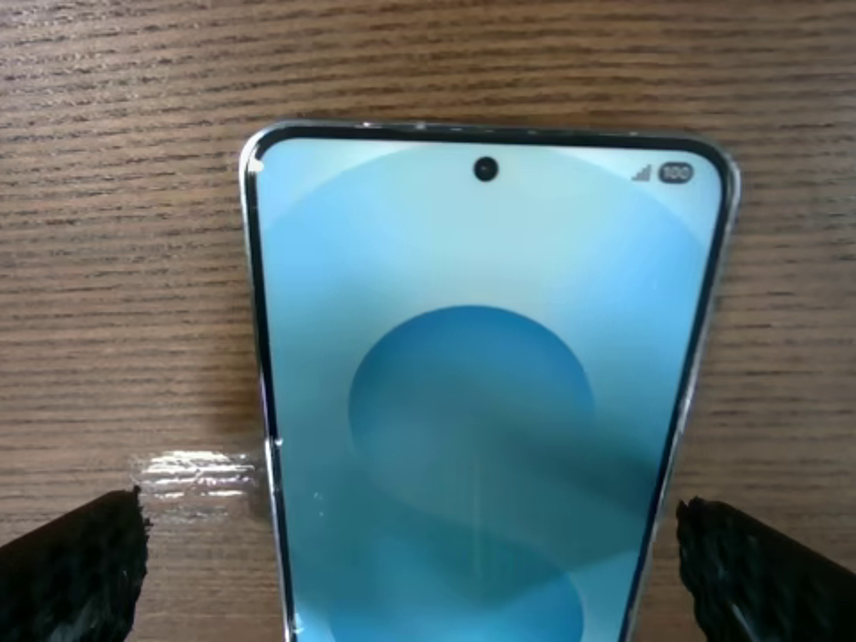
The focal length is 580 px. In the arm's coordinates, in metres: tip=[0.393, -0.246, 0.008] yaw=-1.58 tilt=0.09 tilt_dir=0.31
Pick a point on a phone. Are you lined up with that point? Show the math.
Phone: pixel (489, 357)
Where the gripper would land: (421, 481)
Error right in the image: about 0.011 m
Error up in the image: about 0.025 m
Image right, in the arm's axes = (cos(yaw), sin(yaw)) = (cos(-1.58), sin(-1.58)) = (-0.009, -1.000)
Image up, in the arm's axes = (-sin(yaw), cos(yaw)) = (1.000, -0.009)
Move = error right * image right + error up * image up = 0.011 * (-0.009, -1.000) + 0.025 * (1.000, -0.009) = (0.025, -0.011) m
Target = tip + move = (0.393, -0.246) + (0.025, -0.011) = (0.418, -0.257) m
Length of the move = sqrt(0.025^2 + (-0.011)^2) = 0.027 m
Lined up (within 0.02 m)? 0.027 >= 0.02, so no
